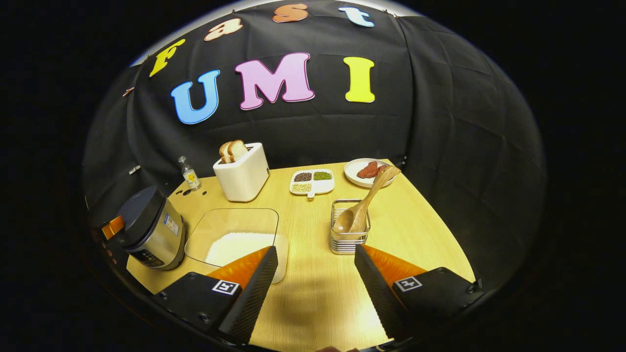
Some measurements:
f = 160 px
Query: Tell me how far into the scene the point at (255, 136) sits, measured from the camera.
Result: about 699 mm
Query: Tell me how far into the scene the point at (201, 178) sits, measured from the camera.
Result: about 717 mm
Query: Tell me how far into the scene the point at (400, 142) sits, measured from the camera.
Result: about 840 mm
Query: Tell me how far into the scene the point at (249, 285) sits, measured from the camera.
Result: about 71 mm
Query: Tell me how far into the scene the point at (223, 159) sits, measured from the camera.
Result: about 456 mm
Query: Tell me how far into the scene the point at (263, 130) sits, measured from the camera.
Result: about 694 mm
